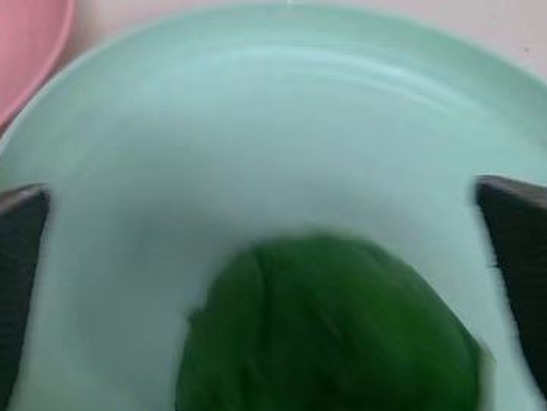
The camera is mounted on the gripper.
1. How far is the surface at <168, 101> from where the picture was taken?
19.4 cm
2. Determine whether the surface at <230, 139> is positioned at a distance of less than 8 cm from the camera. (yes/no)
No
3. Order the surface at <543, 277> and the surface at <124, 245> by distance to the camera: which is closest?
The surface at <543, 277>
4. I'm wondering how far the surface at <124, 245> is from the surface at <114, 401>.
4.2 cm
